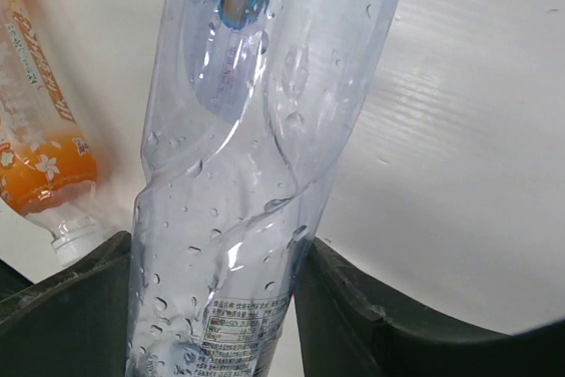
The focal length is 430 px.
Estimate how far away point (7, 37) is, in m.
0.28
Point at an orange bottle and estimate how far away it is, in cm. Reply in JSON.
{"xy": [34, 144], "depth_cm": 26.1}
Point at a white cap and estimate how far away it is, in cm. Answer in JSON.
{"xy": [78, 243], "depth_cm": 27.2}
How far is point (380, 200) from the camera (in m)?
0.25
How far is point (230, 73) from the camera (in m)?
0.10
